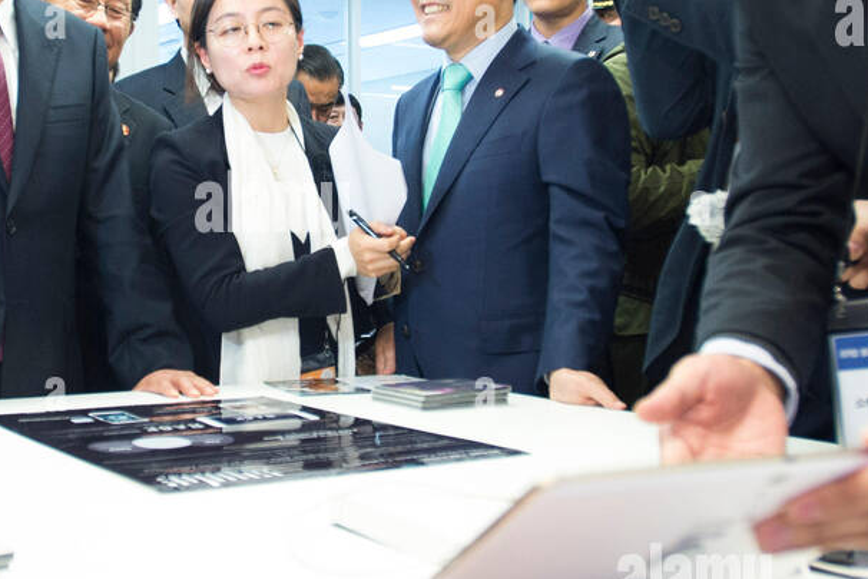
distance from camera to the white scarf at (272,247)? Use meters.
2.299 m
